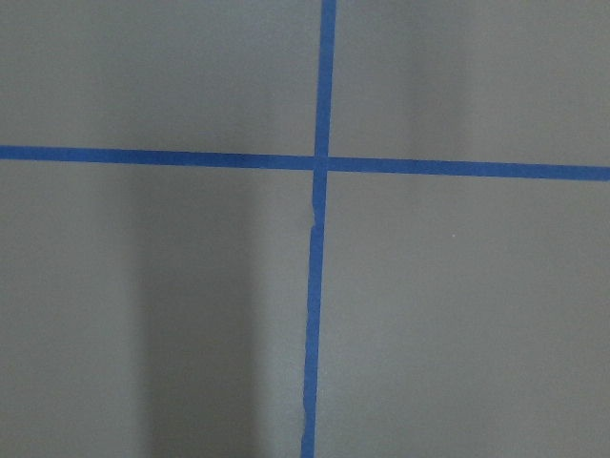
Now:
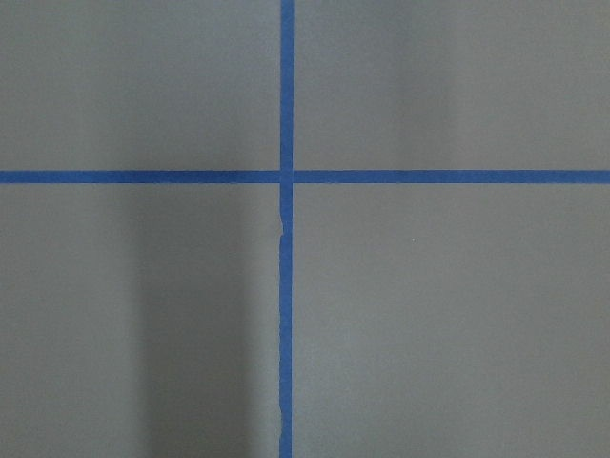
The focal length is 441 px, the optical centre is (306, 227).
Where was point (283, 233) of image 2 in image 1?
[314, 224]
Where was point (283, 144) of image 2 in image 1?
[318, 128]
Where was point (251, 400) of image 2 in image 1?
[273, 397]
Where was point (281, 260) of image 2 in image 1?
[311, 252]
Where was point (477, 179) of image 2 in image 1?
[525, 174]
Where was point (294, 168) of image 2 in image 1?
[330, 154]
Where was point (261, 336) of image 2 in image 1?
[287, 332]
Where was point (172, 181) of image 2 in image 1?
[197, 164]
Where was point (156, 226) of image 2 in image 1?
[179, 212]
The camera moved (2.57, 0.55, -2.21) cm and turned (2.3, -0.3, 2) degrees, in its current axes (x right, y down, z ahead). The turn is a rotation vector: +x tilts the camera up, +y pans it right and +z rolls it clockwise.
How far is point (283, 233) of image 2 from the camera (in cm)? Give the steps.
Same point in image 1: (314, 224)
Lens distortion: small
Corrected for the turn = (314, 224) rotated by (-2.3, 0.3, -2) degrees = (317, 241)
Parallax in x = 317 − 283 = 34 px
Pixels from centre = 317 − 306 = 11 px
Depth = (focal length × move right − pixels from centre × move ahead) / parallax = (441 × 2.57 − 11 × (-2.21)) / 34 = (1133.37 − (-24.31)) / 34 = 1157.68 / 34 = 34.0 cm
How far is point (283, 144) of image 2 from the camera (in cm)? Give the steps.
Same point in image 1: (318, 128)
Lens distortion: small
Corrected for the turn = (318, 128) rotated by (-2.3, 0.3, -2) degrees = (317, 146)
Parallax in x = 317 − 283 = 34 px
Pixels from centre = 317 − 306 = 11 px
Depth = (focal length × move right − pixels from centre × move ahead) / parallax = (441 × 2.57 − 11 × (-2.21)) / 34 = (1133.37 − (-24.31)) / 34 = 1157.68 / 34 = 34.0 cm
